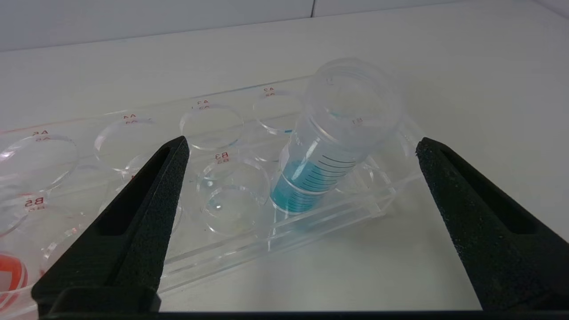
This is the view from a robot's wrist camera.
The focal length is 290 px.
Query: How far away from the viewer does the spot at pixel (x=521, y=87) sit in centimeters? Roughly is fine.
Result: 32
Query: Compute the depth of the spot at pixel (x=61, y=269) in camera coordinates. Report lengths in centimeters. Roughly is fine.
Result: 6
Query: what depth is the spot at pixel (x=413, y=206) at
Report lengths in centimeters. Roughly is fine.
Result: 21
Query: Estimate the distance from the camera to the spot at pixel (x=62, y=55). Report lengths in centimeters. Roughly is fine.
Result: 26
